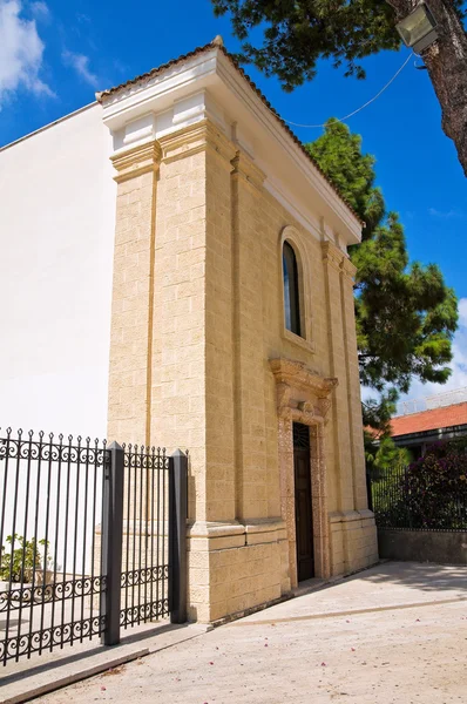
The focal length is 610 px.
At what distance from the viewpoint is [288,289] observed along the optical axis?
10.9 meters

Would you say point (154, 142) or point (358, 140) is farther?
point (358, 140)

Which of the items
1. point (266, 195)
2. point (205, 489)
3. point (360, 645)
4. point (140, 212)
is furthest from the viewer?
point (266, 195)

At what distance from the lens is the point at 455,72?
6062 millimetres

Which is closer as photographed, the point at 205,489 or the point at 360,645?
the point at 360,645

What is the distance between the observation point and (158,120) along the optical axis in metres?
8.65

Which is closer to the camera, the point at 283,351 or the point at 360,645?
the point at 360,645

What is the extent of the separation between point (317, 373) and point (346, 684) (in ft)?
21.4

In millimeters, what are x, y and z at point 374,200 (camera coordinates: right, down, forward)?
(3977, -4274, 17031)

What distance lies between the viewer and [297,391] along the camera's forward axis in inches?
386

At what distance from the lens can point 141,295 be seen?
26.2 feet

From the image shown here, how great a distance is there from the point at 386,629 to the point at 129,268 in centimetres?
540

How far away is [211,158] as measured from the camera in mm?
8180

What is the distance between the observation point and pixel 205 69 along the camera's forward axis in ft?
26.0

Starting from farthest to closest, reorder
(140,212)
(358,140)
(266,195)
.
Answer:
1. (358,140)
2. (266,195)
3. (140,212)

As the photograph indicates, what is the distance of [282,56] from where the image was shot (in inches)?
357

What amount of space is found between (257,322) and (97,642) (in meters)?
4.63

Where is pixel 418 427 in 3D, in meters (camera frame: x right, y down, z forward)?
(7.90, 3.23, 25.88)

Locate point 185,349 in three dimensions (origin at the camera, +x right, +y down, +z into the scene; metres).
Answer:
(-0.59, -0.04, 7.46)

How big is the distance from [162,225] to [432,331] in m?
11.8

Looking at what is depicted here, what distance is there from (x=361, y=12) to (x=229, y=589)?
786cm

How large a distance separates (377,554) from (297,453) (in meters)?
3.76

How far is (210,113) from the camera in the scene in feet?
27.0
